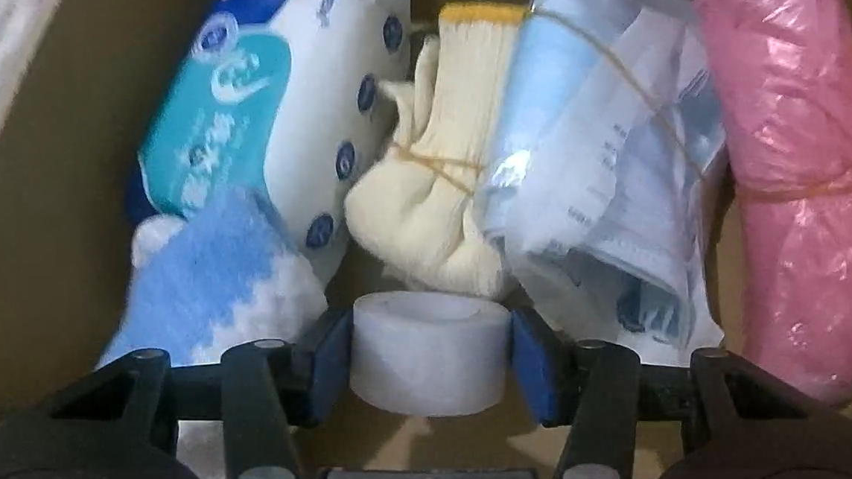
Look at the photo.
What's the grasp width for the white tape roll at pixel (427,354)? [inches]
1.4
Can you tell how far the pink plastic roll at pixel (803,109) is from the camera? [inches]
4.5
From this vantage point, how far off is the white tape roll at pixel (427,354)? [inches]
4.5
